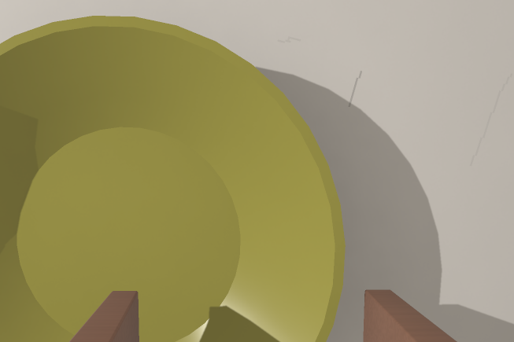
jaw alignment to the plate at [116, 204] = 4.5 cm left and 3.3 cm up
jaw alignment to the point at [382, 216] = 4.6 cm right and 2.9 cm up
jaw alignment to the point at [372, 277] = 4.3 cm right and 0.7 cm up
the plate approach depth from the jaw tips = 2.1 cm
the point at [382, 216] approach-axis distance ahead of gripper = 1.9 cm
